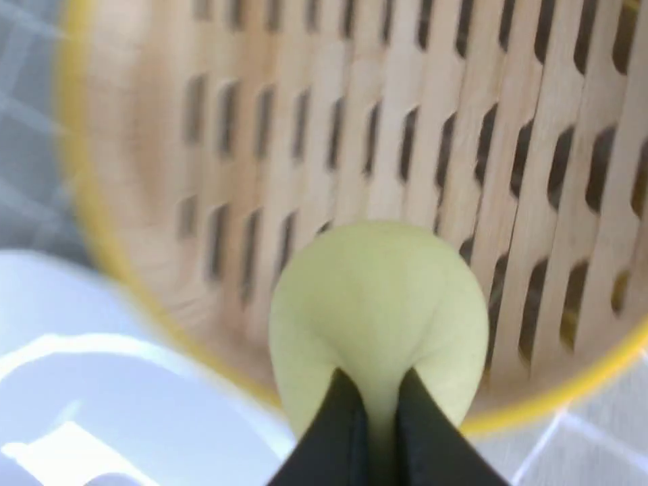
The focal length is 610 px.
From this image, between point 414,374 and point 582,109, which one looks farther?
point 582,109

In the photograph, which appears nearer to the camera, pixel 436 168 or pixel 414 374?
pixel 414 374

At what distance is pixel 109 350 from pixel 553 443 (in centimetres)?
20.4

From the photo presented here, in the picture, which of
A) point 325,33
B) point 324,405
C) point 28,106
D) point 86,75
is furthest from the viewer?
point 28,106

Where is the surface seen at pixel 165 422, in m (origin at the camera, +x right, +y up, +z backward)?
(-0.074, -0.085, -0.290)

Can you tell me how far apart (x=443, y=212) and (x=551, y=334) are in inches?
2.39

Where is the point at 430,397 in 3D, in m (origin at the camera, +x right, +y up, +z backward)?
(0.017, -0.025, -0.099)

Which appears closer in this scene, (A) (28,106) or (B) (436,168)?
(B) (436,168)

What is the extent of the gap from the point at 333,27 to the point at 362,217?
7.4 cm

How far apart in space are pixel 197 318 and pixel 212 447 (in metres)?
0.08

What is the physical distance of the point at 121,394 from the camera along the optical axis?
294 mm

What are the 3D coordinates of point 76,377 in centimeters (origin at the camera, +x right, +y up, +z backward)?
(-11.8, -6.4, -29.8)

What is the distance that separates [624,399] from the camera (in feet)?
0.82

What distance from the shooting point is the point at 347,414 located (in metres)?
0.09

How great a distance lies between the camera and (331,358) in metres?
0.11

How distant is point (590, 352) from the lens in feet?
0.72

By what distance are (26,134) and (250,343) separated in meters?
0.16

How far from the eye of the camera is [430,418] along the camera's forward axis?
92 millimetres

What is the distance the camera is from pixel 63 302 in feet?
0.93

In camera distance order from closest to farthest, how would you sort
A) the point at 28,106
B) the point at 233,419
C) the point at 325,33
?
1. the point at 325,33
2. the point at 233,419
3. the point at 28,106

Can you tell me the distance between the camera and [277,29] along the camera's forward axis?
0.24 meters

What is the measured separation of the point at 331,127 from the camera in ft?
0.80

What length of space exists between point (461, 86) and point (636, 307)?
4.01 inches
